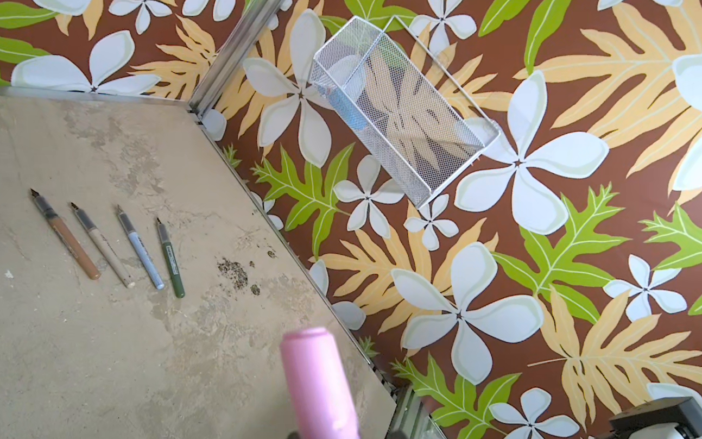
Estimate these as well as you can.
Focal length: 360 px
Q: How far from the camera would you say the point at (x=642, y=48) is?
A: 20.5 inches
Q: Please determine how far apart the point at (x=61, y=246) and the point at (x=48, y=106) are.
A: 8.6 inches
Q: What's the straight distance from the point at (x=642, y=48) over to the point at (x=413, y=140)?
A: 13.0 inches
